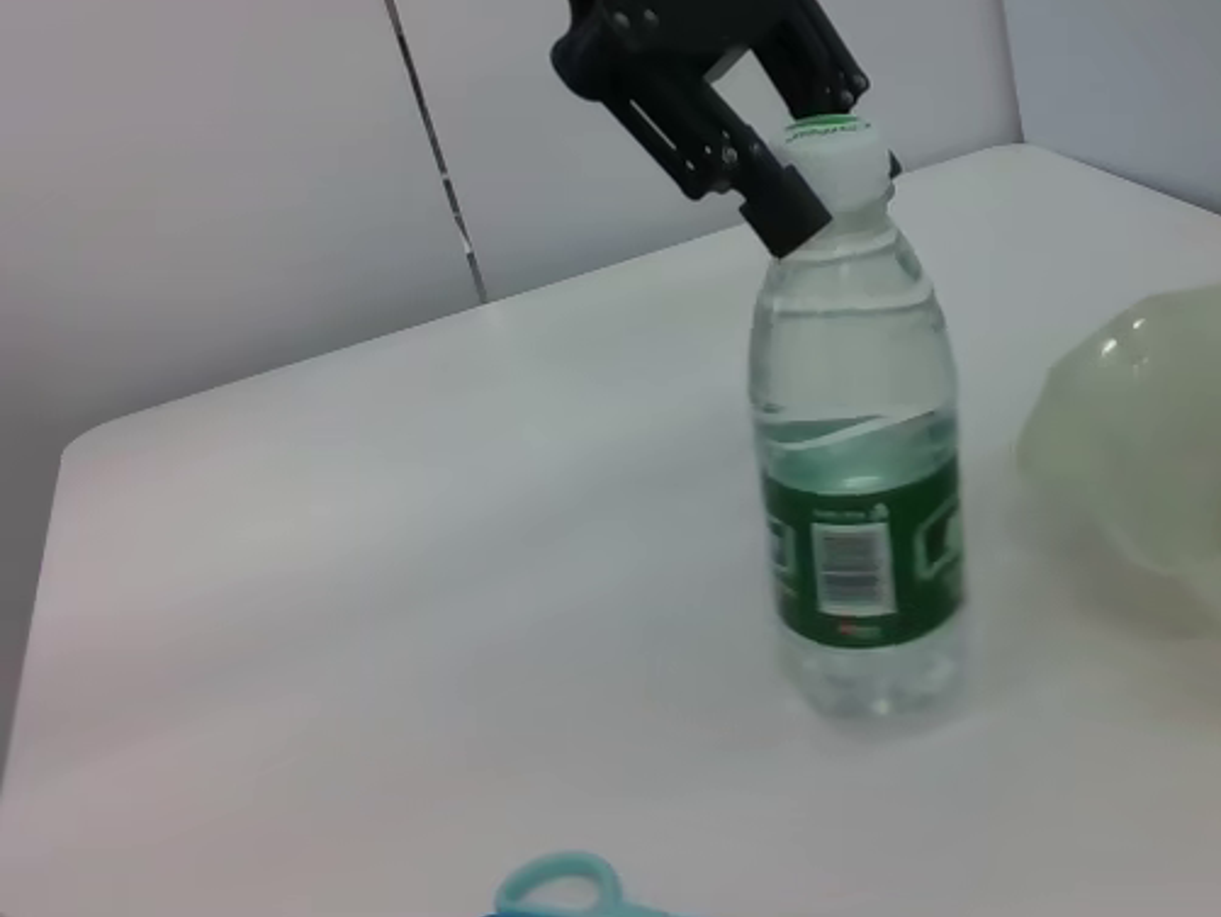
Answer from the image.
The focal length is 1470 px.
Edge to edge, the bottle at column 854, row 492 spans 62 mm.
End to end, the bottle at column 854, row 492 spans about 187 mm.
